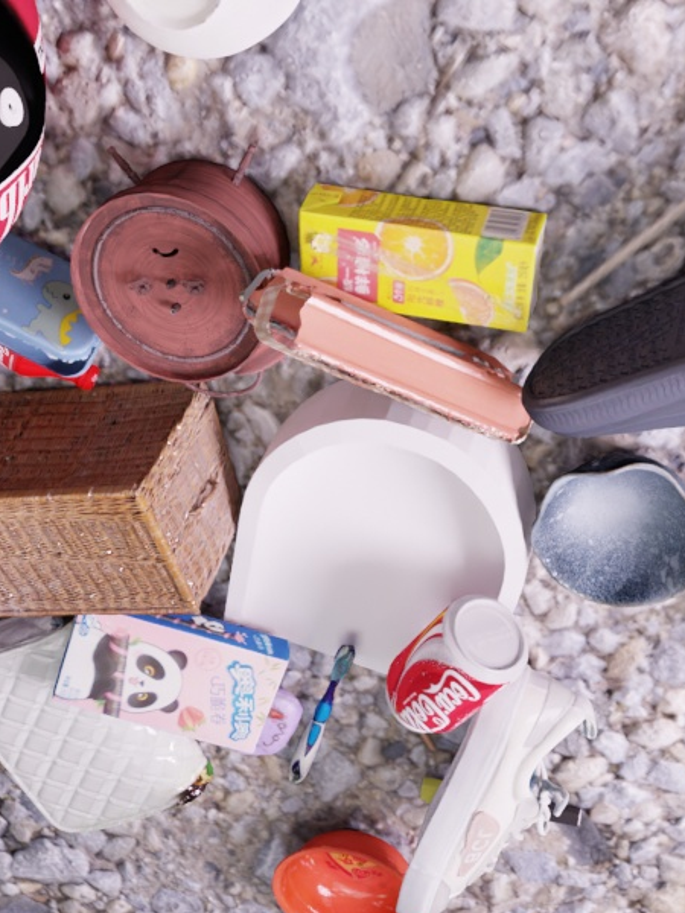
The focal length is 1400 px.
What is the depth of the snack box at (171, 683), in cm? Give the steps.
Edges: (69, 640), (274, 699)
Physical span ≈ 15.4 cm
Span in pixels = sqrt((274 - 69)^2 + (699 - 640)^2) = 213 px
Distance = focal length * physical span / span in pixels = 1400 * 15.4 / 213 = 101.2 cm
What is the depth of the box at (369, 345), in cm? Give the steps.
Edges: (242, 301), (532, 421)
Physical span ≈ 17.8 cm
Span in pixels = sqrt((532 - 242)^2 + (421 - 301)^2) = 314 px
Distance = focal length * physical span / span in pixels = 1400 * 17.8 / 314 = 79.4 cm
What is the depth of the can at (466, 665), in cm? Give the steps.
Edges: (394, 717), (514, 615)
Physical span ≈ 10.4 cm
Span in pixels = sqrt((514 - 394)^2 + (717 - 615)^2) = 157 px
Distance = focal length * physical span / span in pixels = 1400 * 10.4 / 157 = 92.7 cm
